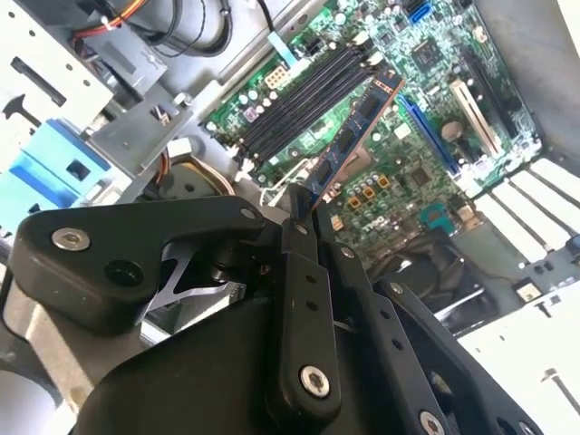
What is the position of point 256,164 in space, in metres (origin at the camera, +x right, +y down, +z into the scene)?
(-0.032, -0.051, 0.350)

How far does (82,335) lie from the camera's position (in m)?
0.065

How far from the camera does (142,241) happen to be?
0.079 m

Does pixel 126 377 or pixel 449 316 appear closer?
pixel 126 377

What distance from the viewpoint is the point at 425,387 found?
72 mm

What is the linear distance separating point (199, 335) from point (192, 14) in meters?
0.317

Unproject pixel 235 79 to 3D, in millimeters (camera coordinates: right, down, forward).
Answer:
(-50, -127, 330)

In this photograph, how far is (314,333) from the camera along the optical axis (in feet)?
0.240

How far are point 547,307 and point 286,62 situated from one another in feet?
0.903

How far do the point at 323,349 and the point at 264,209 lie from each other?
7.0 cm

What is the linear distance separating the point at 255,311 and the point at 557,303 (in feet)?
0.864

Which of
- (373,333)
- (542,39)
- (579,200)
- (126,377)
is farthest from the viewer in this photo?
(579,200)

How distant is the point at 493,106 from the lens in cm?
32.8

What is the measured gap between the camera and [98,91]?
18.8 cm

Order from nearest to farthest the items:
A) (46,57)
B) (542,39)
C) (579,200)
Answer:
(46,57) < (542,39) < (579,200)

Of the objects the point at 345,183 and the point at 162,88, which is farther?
the point at 345,183

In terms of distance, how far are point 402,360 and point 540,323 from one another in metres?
0.250

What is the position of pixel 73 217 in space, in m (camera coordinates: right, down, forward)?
(-0.046, 0.000, 0.075)

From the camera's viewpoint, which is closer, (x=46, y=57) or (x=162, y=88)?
(x=46, y=57)

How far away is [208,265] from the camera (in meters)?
0.107

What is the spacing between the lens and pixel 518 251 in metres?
0.305

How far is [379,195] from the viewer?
1.255 feet

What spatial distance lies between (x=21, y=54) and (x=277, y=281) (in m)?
0.187
